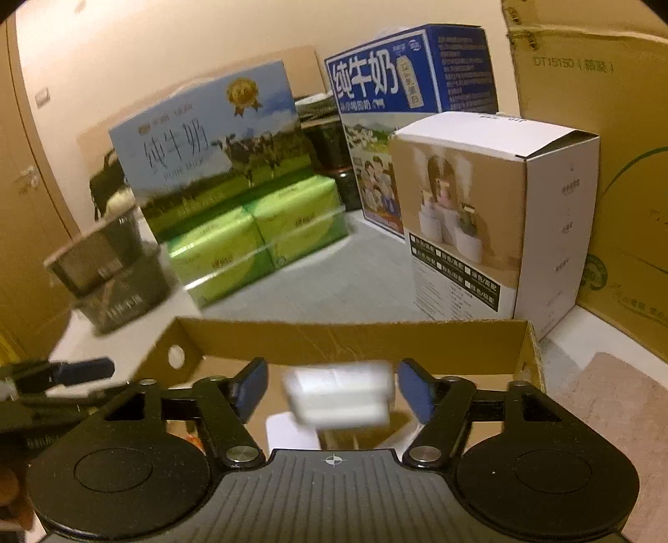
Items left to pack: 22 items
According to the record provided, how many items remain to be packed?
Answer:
There are 22 items left to pack.
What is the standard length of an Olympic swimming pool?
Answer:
An Olympic swimming pool is 50 metres long.
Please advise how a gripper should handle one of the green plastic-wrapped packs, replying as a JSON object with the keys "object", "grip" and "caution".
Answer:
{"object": "green plastic-wrapped pack", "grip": "hold it gently by two opposite sides", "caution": "avoid squeezing hard or tearing the wrapping"}
What distance separates pixel x=88, y=160 from the point at x=459, y=209?
Answer:
About 161.0 centimeters
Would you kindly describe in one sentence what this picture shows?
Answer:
A black two-jaw gripper holds a blurred white object above an open cardboard box, with several printed cartons, green plastic-wrapped packs and dark containers on a pale surface behind it.
